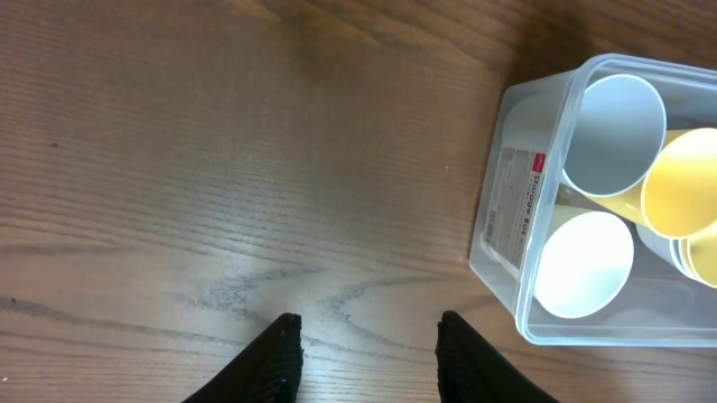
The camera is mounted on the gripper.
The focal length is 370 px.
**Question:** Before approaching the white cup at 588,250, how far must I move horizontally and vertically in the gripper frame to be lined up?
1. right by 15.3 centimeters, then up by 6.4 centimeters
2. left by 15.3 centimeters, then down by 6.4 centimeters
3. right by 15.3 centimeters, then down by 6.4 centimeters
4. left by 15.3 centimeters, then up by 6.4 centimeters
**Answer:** 3

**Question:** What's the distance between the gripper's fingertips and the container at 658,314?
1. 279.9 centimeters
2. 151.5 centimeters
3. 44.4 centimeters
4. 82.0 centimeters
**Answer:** 3

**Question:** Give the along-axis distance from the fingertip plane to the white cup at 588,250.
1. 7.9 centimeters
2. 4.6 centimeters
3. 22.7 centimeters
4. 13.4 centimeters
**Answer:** 4

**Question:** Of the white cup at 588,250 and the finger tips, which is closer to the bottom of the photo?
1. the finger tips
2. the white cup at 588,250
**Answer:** 1

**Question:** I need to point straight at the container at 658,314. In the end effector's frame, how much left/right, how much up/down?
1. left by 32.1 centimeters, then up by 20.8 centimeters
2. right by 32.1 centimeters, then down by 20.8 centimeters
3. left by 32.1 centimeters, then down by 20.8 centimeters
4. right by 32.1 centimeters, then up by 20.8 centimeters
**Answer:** 2

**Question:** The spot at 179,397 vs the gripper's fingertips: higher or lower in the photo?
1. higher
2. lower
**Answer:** 2

